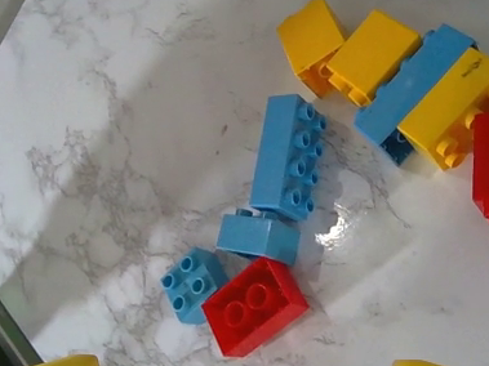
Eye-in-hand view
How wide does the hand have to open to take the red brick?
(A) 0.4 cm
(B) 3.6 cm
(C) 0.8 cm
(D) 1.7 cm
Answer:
B
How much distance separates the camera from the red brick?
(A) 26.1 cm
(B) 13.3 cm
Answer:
A
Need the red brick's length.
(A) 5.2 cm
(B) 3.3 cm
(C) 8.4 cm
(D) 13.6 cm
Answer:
A
